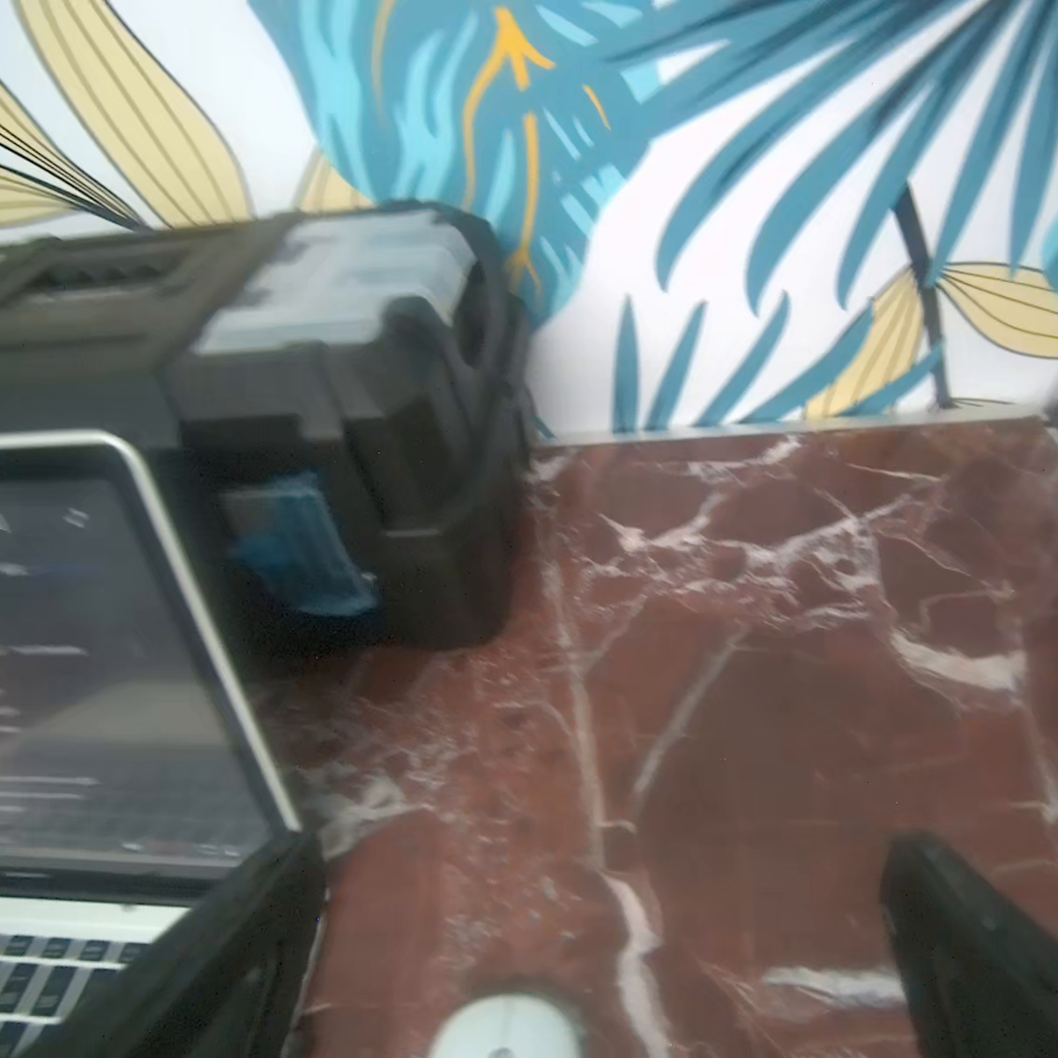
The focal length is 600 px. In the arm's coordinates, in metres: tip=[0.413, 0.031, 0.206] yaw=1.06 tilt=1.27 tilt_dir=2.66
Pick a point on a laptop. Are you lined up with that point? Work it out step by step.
Laptop: at (22, 773)
Spot straight below the gripper: (648, 1053)
Offset right in the picture: about -0.255 m
Offset up in the picture: about 0.076 m
Picture right, in the arm's axes = (cos(yaw), sin(yaw)) = (cos(1.06), sin(1.06)) = (0.489, 0.872)
Picture up, in the arm's axes = (-sin(yaw), cos(yaw)) = (-0.872, 0.489)
Move = offset right * picture right + offset up * picture up = -0.255 * (0.489, 0.872) + 0.076 * (-0.872, 0.489) = (-0.191, -0.185) m
Goal = tip + move = (0.413, 0.031) + (-0.191, -0.185) = (0.222, -0.154) m
Length of the move = sqrt((-0.191)^2 + (-0.185)^2) = 0.266 m
Lined up (within 0.02 m)? 0.266 >= 0.02, so no
